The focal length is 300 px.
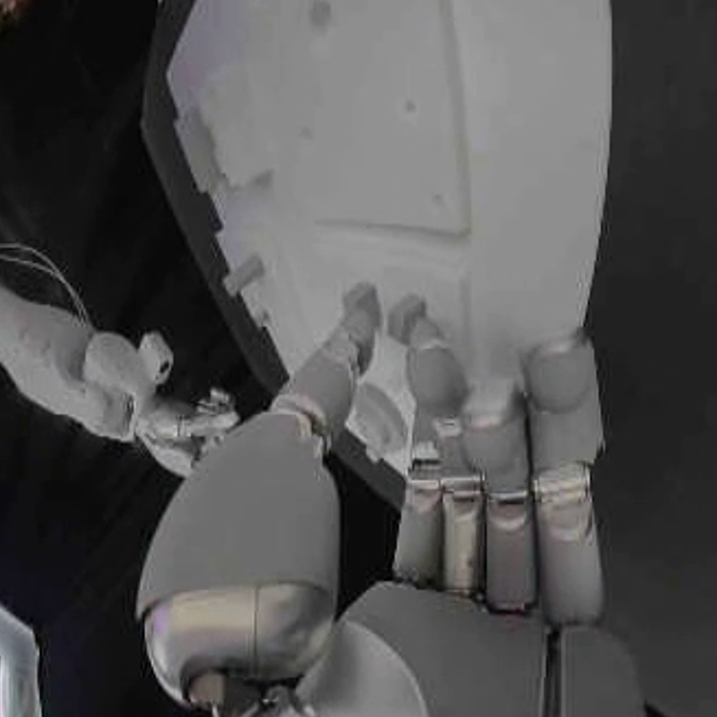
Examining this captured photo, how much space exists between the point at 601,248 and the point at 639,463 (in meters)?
0.08

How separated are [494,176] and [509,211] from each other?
1.2cm

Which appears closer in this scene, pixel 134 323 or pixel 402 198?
pixel 402 198

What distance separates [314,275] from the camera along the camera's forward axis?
0.23 metres

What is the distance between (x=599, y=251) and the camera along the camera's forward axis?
0.08m

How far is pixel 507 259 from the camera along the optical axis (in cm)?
10.8

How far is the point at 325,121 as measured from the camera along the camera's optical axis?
13.3 centimetres

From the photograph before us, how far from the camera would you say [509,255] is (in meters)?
0.11

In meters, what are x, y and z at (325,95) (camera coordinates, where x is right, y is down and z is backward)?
(-0.017, -0.101, -0.124)

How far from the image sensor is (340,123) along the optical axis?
0.416 feet

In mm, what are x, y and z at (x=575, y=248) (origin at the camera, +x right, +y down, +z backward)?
(74, -34, -84)

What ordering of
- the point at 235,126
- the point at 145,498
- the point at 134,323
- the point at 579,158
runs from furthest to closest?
the point at 145,498 → the point at 134,323 → the point at 235,126 → the point at 579,158

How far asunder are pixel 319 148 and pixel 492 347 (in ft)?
0.40

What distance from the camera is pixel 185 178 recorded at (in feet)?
1.30

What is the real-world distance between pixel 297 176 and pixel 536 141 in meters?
0.15

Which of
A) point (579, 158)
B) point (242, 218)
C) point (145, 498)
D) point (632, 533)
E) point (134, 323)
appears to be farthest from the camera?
point (145, 498)

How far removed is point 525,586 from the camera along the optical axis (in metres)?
0.07

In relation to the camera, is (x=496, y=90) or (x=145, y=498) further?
(x=145, y=498)

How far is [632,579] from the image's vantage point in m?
0.12

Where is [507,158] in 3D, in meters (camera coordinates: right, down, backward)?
(0.050, -0.058, -0.089)

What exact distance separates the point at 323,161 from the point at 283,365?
0.35 meters

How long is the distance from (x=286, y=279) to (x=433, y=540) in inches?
8.71

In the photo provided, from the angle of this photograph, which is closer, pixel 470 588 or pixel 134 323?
pixel 470 588
